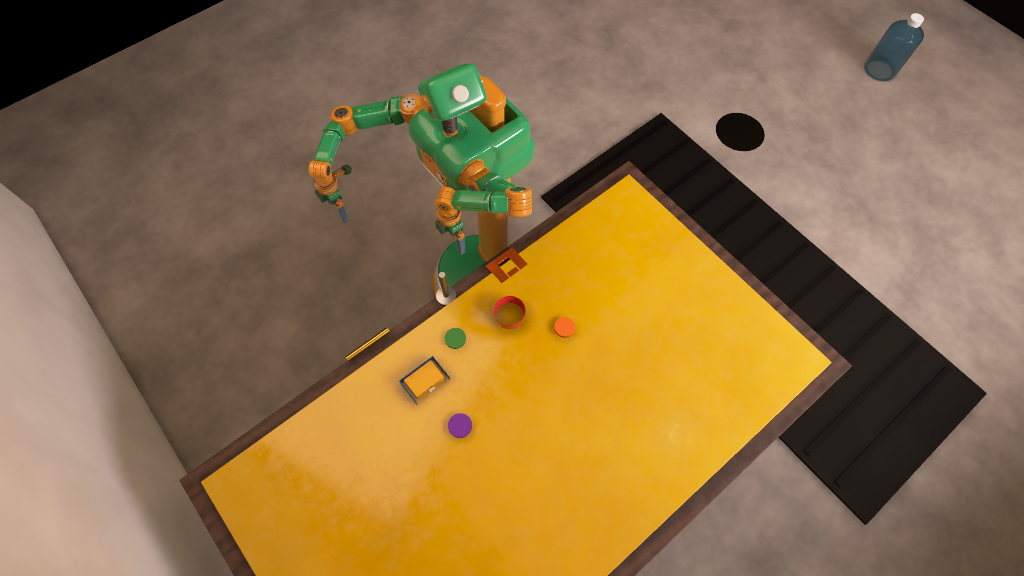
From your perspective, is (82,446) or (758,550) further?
(758,550)

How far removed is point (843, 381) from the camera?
2.756m

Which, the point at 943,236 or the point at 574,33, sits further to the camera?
the point at 574,33

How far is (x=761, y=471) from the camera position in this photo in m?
2.606

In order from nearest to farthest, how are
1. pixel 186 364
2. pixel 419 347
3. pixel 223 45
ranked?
pixel 419 347
pixel 186 364
pixel 223 45

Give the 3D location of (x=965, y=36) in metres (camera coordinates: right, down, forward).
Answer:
(2.649, -1.469, 3.677)

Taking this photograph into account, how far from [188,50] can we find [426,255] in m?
1.939

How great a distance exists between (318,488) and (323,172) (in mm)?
933

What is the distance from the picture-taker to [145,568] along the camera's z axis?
1754mm

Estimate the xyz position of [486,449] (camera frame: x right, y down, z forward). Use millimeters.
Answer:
(-77, 486, 1893)

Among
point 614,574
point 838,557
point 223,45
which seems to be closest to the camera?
point 614,574

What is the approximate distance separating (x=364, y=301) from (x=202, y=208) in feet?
3.250

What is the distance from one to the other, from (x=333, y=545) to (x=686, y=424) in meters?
1.095

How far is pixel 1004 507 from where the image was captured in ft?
8.380

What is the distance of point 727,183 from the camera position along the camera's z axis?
318.5cm

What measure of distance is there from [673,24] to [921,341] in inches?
85.75

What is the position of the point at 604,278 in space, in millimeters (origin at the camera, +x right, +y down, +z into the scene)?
(315, -32, 2142)

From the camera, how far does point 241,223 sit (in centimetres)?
309.2

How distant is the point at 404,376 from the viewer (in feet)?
6.522

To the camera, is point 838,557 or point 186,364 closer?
point 838,557

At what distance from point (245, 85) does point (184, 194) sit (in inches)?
29.02

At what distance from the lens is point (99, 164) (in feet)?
10.611

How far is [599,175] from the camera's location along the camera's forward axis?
3.211 metres
